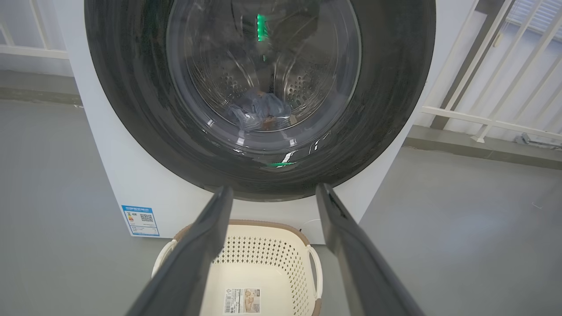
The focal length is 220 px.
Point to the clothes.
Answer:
(258,107)

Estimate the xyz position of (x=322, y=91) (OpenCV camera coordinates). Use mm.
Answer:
(74, -107, 373)

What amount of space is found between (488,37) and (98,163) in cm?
191.4

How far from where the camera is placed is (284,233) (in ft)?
1.607

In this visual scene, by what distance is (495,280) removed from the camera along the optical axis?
0.584 meters

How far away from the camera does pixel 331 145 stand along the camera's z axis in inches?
15.15

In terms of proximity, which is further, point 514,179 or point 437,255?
point 514,179

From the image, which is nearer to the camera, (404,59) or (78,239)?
(404,59)

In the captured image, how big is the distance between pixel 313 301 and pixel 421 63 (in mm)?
428

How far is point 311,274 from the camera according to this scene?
42.2cm

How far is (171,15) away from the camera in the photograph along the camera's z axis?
0.295 m

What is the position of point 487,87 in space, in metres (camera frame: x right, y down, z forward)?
(1.235, -0.392, 1.204)

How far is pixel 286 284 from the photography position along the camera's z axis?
0.501 m

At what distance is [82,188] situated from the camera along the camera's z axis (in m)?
0.631

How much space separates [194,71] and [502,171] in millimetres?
1718

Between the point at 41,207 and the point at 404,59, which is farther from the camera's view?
the point at 41,207

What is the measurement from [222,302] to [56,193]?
0.595 m

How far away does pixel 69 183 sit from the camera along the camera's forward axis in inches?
25.19
